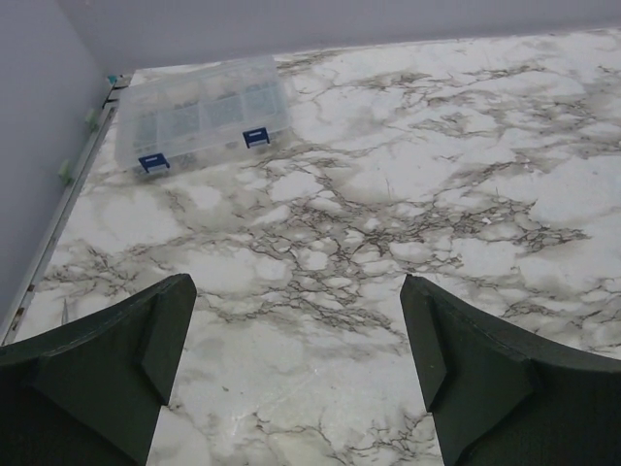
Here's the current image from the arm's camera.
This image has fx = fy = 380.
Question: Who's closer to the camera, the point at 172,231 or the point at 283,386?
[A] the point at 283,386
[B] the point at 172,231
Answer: A

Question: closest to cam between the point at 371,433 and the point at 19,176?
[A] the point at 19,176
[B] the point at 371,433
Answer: B

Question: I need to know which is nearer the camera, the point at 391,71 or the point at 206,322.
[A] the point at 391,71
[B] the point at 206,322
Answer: B

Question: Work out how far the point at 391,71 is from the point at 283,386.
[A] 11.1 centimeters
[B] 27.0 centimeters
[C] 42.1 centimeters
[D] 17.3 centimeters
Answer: C

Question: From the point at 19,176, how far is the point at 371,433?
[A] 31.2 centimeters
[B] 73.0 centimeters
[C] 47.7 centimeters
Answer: C

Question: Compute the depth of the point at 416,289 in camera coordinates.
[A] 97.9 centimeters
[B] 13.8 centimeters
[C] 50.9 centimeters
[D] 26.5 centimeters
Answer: B

